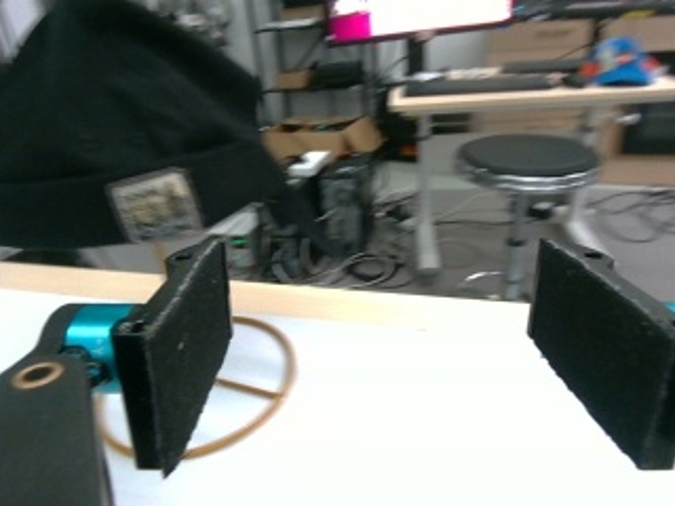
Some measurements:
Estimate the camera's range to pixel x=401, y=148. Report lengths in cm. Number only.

290.9

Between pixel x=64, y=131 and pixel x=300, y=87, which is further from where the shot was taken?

pixel x=300, y=87

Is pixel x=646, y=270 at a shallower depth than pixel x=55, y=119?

no

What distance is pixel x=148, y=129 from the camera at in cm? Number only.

22.1

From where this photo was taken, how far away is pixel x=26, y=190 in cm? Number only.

20.1

